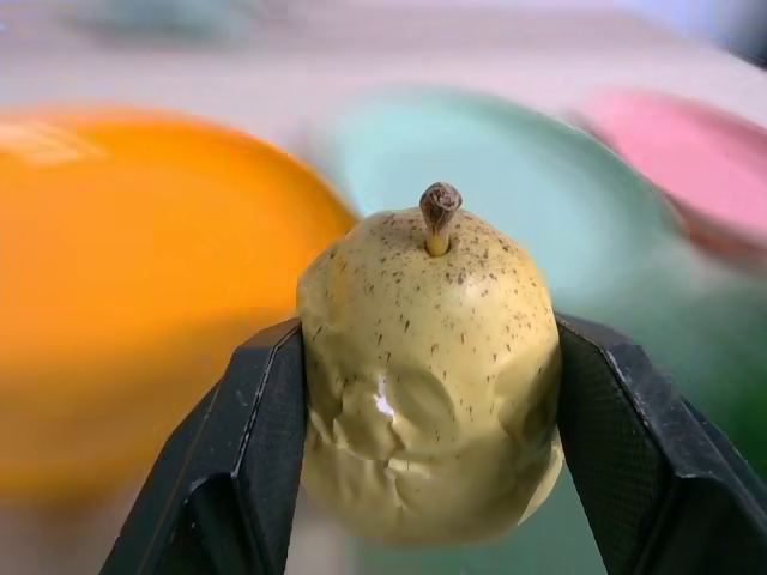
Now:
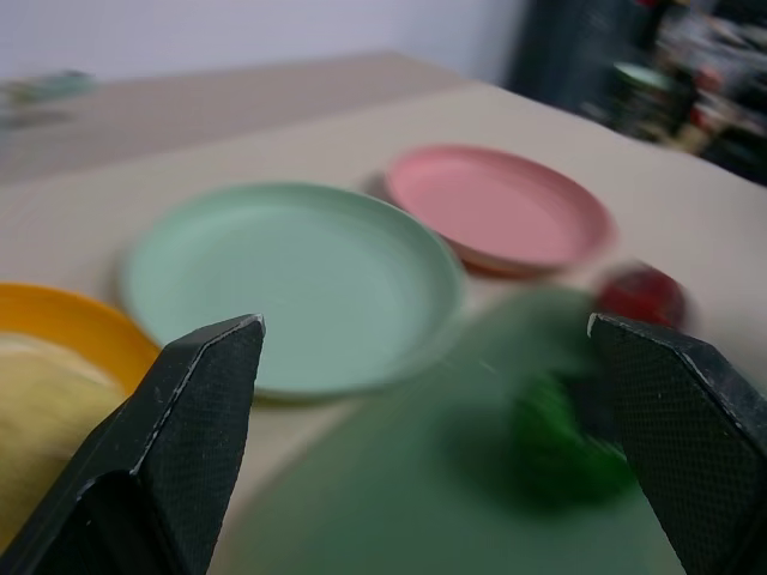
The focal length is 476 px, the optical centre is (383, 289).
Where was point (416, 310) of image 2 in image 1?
[605, 258]
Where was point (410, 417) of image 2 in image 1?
hidden
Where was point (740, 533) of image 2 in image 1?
on the gripper
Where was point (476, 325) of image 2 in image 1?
[673, 291]
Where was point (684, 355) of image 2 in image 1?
on the gripper
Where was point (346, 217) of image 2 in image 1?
[543, 151]
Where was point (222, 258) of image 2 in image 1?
[410, 161]
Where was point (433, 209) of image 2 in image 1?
[639, 165]
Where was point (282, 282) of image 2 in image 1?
[465, 196]
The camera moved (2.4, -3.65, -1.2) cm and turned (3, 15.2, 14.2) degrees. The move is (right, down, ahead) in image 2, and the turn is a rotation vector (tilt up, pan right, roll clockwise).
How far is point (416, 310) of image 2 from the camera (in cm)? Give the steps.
Same point in image 1: (605, 258)
Lens distortion: small
With the camera's turn undone = (605, 258) rotated by (-3, -15.2, -14.2) degrees = (456, 250)
Disparity in y = 250 - 310 = -60 px
Pixels from centre = 250 - 289 = -39 px
Depth = (focal length · move down - pixels from centre · move ahead) / disparity = (476 · (-3.65) - (-39) · (-1.2)) / (-60) = (-1737.4 - 46.8) / (-60) = -1784.2 / (-60) = 29.7 cm
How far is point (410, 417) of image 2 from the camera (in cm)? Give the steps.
Same point in image 1: hidden, so can't triangulate
Estimated depth ≈ 23.1 cm
